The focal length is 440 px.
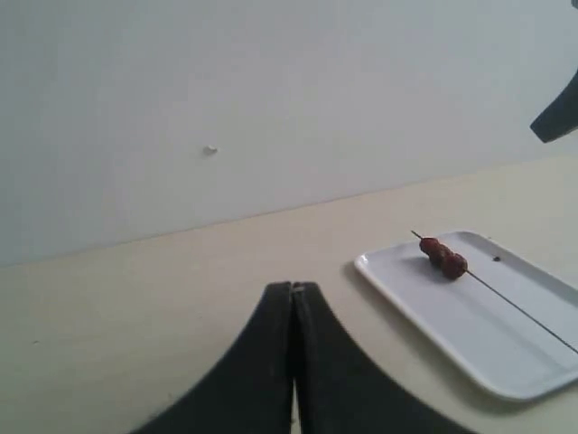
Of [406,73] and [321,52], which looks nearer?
[321,52]

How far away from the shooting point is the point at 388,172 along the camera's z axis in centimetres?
83.7

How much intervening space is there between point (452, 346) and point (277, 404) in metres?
0.396

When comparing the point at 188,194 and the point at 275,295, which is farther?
the point at 188,194

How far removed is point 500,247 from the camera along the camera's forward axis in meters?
0.582

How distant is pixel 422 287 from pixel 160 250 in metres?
0.359

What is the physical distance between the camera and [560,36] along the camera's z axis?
87.9cm

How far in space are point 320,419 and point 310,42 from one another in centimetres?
67.3

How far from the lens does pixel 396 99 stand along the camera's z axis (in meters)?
0.782

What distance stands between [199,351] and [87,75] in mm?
378

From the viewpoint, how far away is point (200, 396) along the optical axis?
68mm

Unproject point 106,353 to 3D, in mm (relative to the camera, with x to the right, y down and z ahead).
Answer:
(-180, 155, 446)

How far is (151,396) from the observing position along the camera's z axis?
389 millimetres

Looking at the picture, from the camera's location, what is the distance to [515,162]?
3.158 feet

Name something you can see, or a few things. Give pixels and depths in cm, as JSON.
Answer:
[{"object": "pale wooden table", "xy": [135, 297], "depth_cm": 53.2}]

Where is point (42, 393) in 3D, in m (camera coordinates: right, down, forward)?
(-0.218, 0.176, 0.401)

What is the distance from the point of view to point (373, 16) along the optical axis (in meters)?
0.705

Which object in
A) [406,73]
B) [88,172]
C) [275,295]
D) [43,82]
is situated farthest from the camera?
[406,73]
